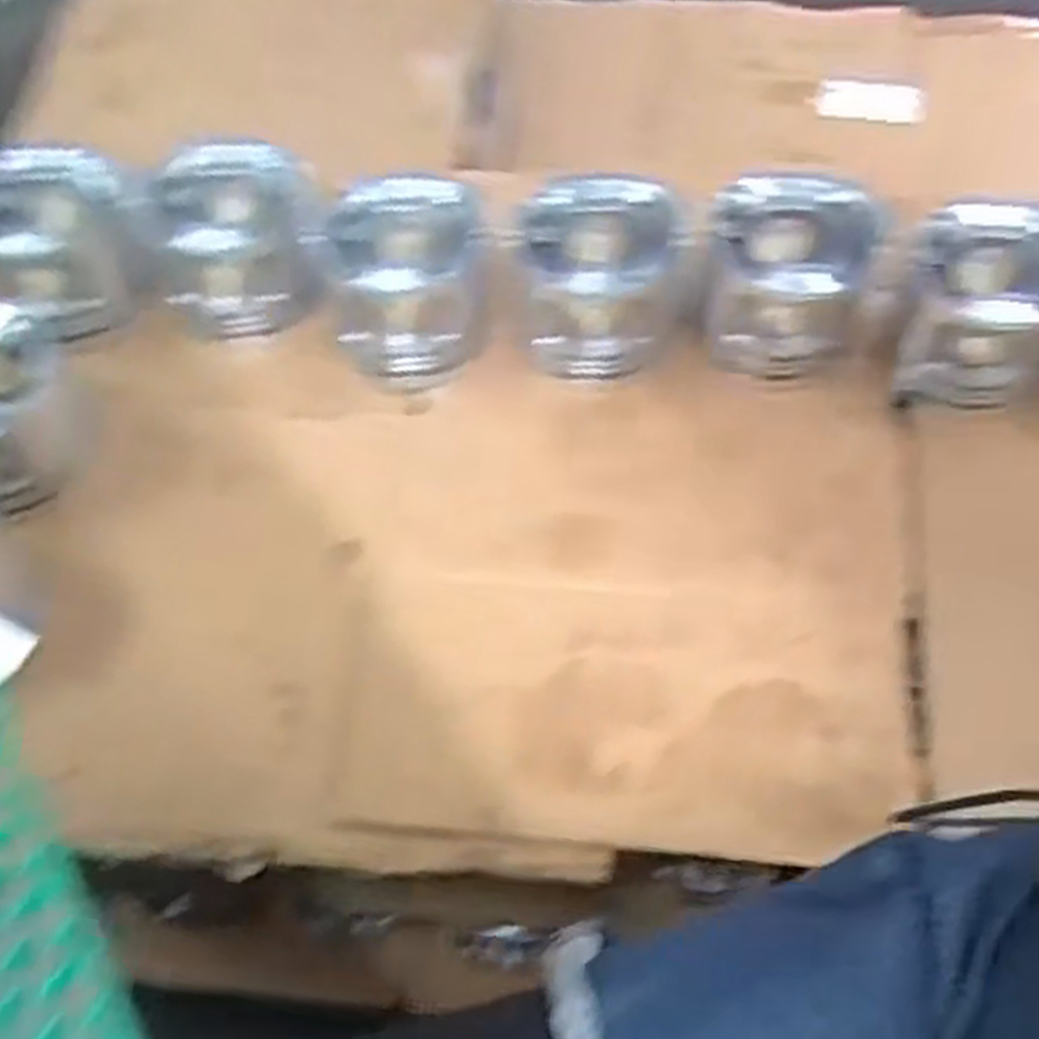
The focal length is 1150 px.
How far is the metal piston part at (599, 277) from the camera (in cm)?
79.1
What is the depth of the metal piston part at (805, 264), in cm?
78.7
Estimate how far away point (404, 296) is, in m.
0.745
